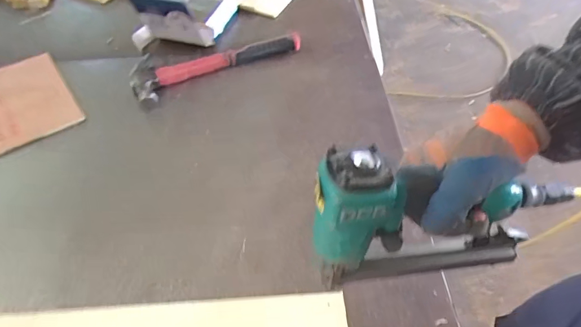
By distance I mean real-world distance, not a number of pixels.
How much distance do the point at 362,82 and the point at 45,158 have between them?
1.822ft

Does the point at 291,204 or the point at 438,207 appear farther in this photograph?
the point at 291,204

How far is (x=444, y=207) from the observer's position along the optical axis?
356 mm

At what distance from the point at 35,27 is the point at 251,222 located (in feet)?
2.47

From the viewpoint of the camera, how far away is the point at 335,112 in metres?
0.73

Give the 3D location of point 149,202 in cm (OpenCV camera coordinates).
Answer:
(-19.9, 5.4, 59.2)

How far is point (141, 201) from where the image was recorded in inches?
23.31

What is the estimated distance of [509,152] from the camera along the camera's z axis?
351 millimetres

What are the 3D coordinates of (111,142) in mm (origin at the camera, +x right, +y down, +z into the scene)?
(-286, -34, 674)

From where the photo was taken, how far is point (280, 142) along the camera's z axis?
67.8cm

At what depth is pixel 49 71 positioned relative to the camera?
30.43 inches

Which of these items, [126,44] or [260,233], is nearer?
[260,233]

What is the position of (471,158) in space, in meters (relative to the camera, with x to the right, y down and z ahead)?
(0.152, -0.004, 0.353)

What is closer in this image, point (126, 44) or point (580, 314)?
point (580, 314)

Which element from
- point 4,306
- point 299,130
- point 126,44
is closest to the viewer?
point 4,306

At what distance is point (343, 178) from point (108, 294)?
13.77 inches

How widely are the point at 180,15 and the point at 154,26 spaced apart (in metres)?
0.07

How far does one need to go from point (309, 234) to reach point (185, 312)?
0.617 ft

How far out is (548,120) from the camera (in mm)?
358

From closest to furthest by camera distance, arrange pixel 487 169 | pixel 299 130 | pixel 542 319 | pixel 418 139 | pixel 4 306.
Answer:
pixel 487 169
pixel 4 306
pixel 542 319
pixel 299 130
pixel 418 139

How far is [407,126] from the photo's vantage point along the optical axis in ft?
5.86

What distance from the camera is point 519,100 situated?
364 millimetres

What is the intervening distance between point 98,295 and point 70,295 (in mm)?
34
